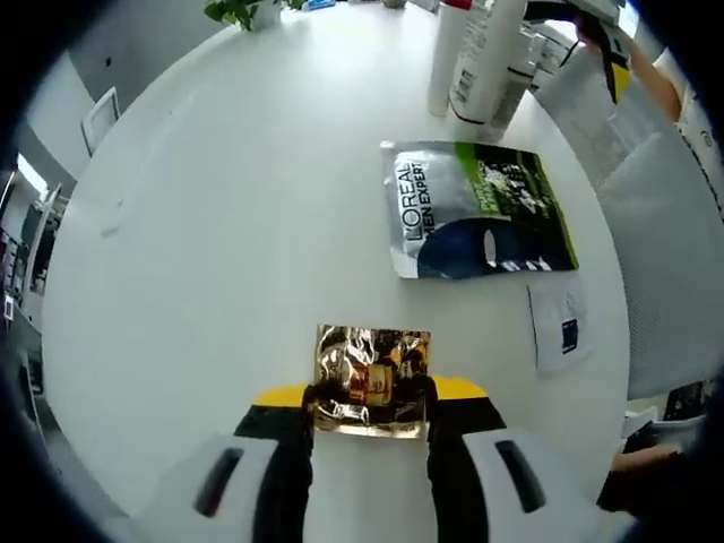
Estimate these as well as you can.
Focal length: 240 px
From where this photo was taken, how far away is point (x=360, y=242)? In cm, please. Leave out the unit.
14.8
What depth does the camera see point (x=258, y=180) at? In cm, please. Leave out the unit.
16.7
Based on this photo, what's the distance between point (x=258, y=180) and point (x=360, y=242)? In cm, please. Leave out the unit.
10.1
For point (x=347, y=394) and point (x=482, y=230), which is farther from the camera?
point (x=482, y=230)
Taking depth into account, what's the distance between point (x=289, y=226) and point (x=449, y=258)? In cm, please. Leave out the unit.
10.6
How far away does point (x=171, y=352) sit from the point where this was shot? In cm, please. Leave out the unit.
12.5
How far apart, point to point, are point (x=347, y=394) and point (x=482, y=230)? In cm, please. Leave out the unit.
13.1
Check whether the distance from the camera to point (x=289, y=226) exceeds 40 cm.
No
